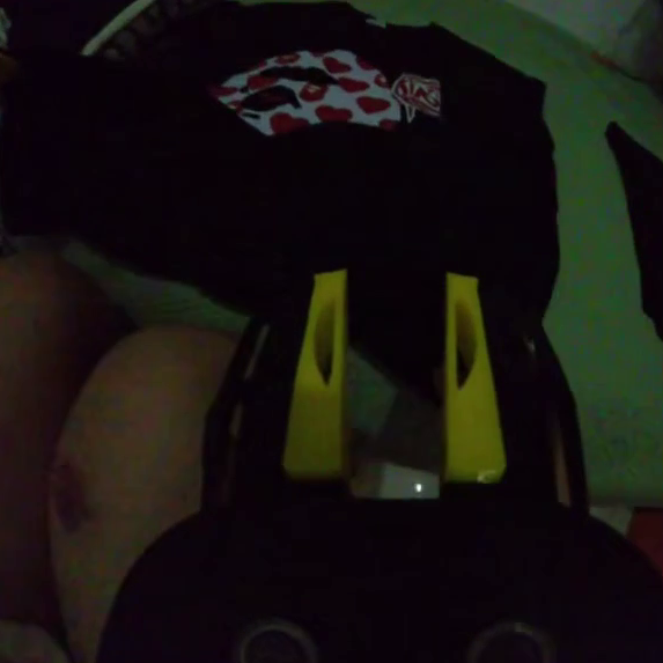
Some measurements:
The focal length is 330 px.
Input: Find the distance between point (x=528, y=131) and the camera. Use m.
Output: I'd estimate 0.31 m.
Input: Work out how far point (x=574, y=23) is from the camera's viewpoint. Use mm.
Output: Roughly 795 mm from the viewpoint.
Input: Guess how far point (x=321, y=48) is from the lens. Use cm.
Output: I'd say 39 cm.
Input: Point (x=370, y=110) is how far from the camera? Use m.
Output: Roughly 0.33 m.
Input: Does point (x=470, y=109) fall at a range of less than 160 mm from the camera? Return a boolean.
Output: false
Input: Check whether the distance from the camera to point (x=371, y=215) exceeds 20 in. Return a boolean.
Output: false
